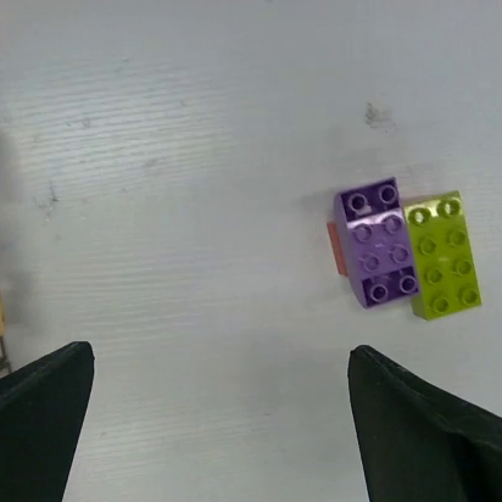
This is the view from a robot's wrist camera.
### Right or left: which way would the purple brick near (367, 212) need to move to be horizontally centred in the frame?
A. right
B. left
B. left

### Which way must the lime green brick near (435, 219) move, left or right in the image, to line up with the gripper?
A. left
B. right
A. left

